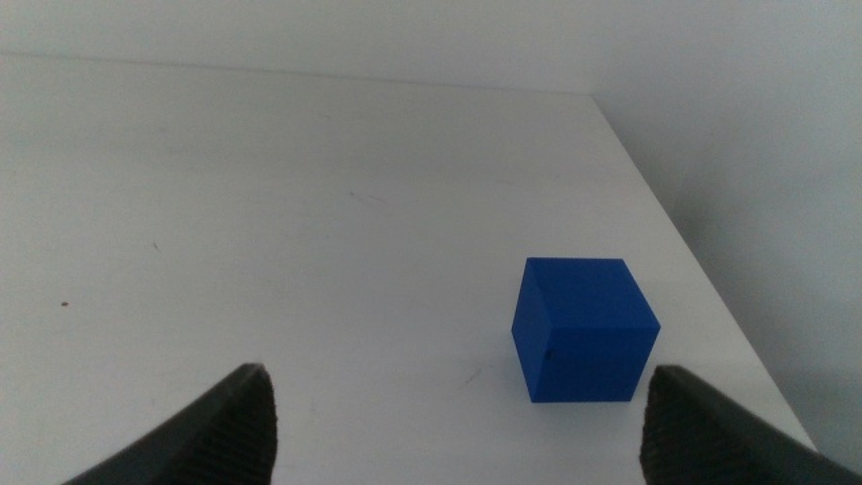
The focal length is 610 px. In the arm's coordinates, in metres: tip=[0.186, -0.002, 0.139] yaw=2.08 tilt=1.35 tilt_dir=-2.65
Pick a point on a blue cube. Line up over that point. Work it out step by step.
Blue cube: at (583, 328)
Going straight down, the gripper lands: below the image
Gap right in the image ≈ 0.068 m
Gap up in the image ≈ 0.124 m
Image right, in the arm's axes = (cos(yaw), sin(yaw)) = (cos(2.08), sin(2.08)) = (-0.487, 0.873)
Image up, in the arm's axes = (-sin(yaw), cos(yaw)) = (-0.873, -0.487)
Move = gap right × image right + gap up × image up = 0.068 × (-0.487, 0.873) + 0.124 × (-0.873, -0.487) = (-0.141, -0.001) m
Target = tip + move = (0.186, -0.002) + (-0.141, -0.001) = (0.045, -0.003) m
Distance to move = √((-0.141)² + (-0.001)²) = 0.141 m
Lined up already (within 0.02 m)? 0.141 ≥ 0.02, so no
